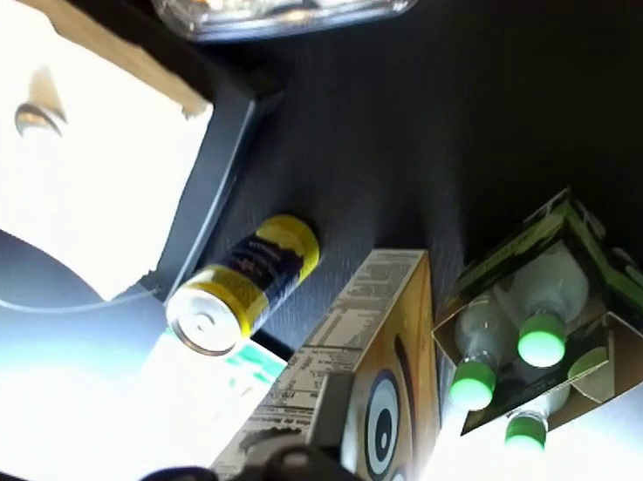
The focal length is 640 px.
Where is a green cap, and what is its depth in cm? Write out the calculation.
Position in the image: (543, 328)
Endpoints: (541, 313), (541, 367)
Size in the image = 367 − 313 = 54 px
True size ≈ 3.0 cm
Distance = focal length × true size ÷ size in the image = 640 × 3.0 ÷ 54 = 35.6 cm
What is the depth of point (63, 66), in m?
0.423
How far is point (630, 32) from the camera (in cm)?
40.9
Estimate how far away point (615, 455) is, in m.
0.572
